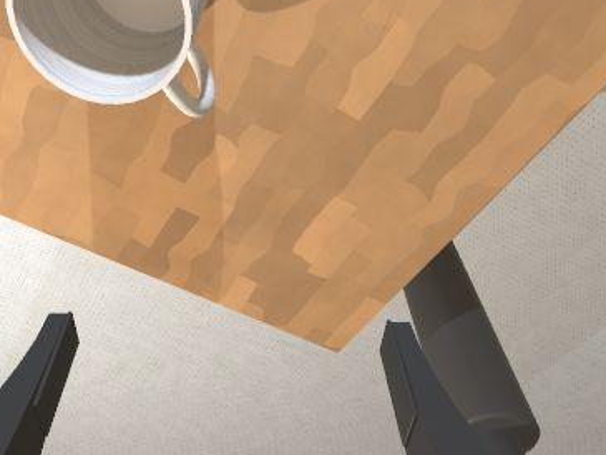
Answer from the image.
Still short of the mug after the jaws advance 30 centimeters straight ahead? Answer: No
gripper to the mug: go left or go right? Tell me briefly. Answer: Left, I think.
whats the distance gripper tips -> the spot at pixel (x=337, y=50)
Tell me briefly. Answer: About 24.7 centimeters.
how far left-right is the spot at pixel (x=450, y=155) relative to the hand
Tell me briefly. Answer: I'd say 15.4 centimeters to the right.
